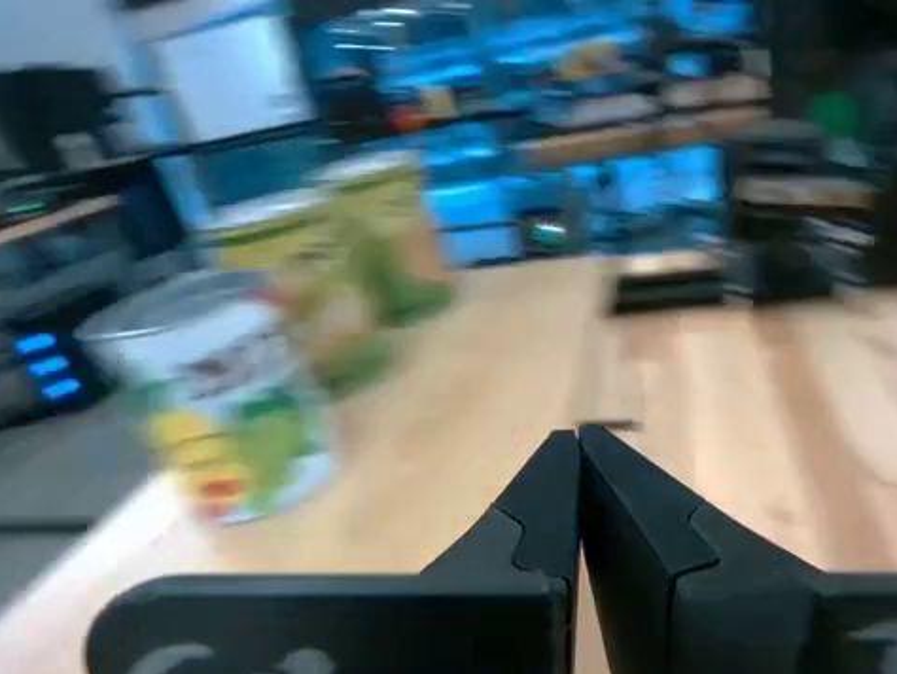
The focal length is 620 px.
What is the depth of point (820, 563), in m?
0.347
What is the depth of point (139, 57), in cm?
421.0
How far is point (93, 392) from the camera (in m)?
2.873
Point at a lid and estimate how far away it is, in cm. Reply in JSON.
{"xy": [193, 294], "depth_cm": 24.3}
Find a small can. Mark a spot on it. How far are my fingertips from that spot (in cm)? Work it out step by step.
Where the fingertips would meet: pixel (573, 453), depth ≈ 11.0 cm
Small can: pixel (190, 339), depth ≈ 21.4 cm
Ahead = object depth - fingertip depth = 21.4 - 11.0 = 10.4 cm
Right of the fingertips ≈ -12.5 cm
Down from the fingertips ≈ -2.1 cm
Distance = √(ahead² + right² + down²) = √(10.4² + (-12.5)² + (-2.1)²) = 16.4 cm
